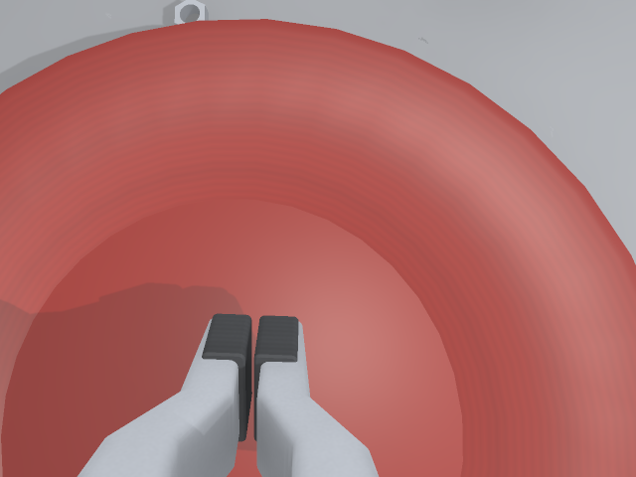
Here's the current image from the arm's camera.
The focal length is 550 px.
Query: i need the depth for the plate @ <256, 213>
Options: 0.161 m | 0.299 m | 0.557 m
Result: 0.161 m
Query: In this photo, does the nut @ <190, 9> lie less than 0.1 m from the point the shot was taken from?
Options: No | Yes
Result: No
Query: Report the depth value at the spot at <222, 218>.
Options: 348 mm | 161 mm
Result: 161 mm
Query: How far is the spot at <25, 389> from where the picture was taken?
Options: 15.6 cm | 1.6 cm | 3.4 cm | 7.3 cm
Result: 15.6 cm
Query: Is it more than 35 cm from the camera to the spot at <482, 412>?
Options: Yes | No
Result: No
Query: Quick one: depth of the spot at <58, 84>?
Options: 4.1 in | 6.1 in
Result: 6.1 in
